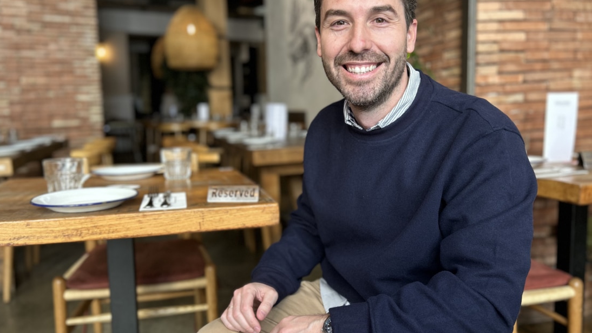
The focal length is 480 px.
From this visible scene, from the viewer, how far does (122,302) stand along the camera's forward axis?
58.3 inches

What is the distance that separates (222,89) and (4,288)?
227 inches

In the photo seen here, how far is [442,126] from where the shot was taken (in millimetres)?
1084

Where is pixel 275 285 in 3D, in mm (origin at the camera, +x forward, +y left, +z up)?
(1268, 55, -312)

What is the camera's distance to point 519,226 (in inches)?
36.6

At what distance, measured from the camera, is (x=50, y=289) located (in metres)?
3.02

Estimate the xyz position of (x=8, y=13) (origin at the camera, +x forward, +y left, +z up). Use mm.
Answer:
(4882, 2945, 1568)

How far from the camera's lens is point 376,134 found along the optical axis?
1179mm

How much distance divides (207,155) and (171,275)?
96 cm

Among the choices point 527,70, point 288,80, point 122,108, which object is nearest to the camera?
point 527,70

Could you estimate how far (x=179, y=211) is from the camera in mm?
1287

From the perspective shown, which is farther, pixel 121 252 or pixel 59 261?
pixel 59 261

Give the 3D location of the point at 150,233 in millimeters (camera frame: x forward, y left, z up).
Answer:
(1276, 386, -178)

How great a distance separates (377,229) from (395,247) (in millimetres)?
64

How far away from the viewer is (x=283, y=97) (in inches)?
220

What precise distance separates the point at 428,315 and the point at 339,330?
17cm

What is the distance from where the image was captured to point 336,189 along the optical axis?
49.6 inches

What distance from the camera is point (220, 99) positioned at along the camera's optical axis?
8.20m

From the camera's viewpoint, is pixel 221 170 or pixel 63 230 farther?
pixel 221 170

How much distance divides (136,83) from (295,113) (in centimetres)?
926

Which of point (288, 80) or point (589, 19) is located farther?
point (288, 80)

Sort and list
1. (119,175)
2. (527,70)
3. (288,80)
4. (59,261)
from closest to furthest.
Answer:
(119,175) < (527,70) < (59,261) < (288,80)

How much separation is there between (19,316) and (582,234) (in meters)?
2.78
